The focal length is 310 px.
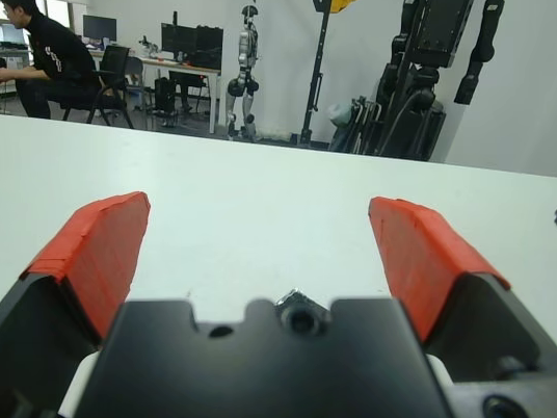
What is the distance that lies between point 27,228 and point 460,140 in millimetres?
2896

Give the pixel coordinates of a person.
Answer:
[45, 55]

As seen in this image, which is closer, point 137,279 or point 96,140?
point 137,279

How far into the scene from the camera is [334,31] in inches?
116.38

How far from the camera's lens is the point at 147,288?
21.7cm

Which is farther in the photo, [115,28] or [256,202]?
[115,28]

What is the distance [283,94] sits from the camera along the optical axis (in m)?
3.14

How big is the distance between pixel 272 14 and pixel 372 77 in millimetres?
1066

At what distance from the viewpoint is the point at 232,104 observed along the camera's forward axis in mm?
2775

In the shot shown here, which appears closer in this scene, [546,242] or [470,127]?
[546,242]

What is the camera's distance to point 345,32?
116.35 inches

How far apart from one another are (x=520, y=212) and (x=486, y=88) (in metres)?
2.45

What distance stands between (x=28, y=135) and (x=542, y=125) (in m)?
3.09

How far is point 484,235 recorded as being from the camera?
0.38 m

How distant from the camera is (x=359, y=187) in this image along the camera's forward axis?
476mm

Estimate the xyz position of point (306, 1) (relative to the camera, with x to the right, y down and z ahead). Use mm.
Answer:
(231, -1770, 2818)

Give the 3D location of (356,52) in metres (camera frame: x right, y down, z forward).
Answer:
(0.711, -1.423, 3.006)

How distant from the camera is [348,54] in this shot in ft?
9.90
